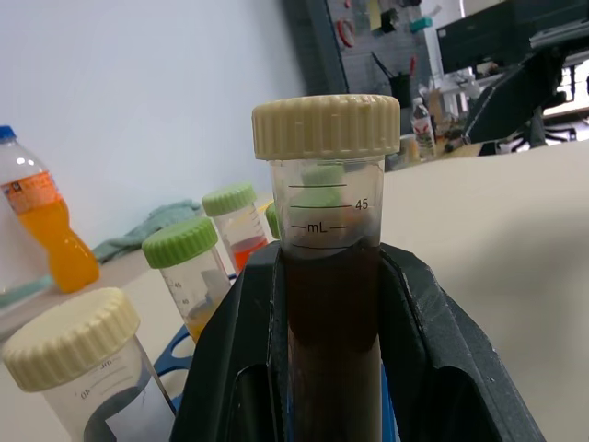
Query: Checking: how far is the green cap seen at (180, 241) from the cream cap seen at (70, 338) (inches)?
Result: 2.7 in
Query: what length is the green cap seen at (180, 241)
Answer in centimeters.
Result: 3.2 cm
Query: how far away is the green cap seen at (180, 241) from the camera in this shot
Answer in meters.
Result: 0.161 m
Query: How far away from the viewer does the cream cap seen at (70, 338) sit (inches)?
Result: 3.8 in
